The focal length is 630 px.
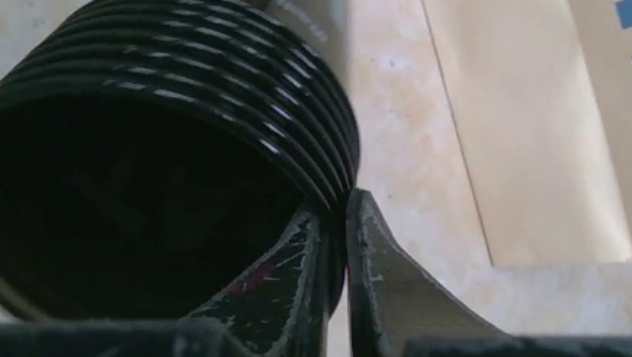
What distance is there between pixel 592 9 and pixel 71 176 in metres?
0.219

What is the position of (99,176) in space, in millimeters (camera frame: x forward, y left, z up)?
(177, 59, 1)

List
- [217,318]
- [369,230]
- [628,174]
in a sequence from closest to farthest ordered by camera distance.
1. [217,318]
2. [369,230]
3. [628,174]

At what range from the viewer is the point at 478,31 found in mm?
311

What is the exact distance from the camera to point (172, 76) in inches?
4.87

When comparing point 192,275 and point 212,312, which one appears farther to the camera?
point 192,275

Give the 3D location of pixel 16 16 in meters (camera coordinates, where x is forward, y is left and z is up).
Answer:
(0.212, 0.100, 0.054)

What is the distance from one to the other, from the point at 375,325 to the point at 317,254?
0.033 meters

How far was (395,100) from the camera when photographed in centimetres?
30.6

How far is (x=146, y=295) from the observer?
0.568ft

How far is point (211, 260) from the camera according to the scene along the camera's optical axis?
17.8 cm

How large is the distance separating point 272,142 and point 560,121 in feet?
0.685

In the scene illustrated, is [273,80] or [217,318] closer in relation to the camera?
[217,318]

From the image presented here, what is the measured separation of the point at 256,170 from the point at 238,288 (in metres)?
0.092

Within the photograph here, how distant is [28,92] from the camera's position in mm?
121

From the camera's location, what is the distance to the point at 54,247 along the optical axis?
0.165m

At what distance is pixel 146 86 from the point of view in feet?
0.396

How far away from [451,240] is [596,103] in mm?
97

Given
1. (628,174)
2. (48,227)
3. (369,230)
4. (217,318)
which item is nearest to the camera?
(217,318)

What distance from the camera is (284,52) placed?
0.143 meters

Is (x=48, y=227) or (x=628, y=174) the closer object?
(x=48, y=227)

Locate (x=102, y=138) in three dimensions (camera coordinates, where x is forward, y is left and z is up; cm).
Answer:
(17.8, 5.9, 1.1)

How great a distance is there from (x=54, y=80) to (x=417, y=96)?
22.0 cm
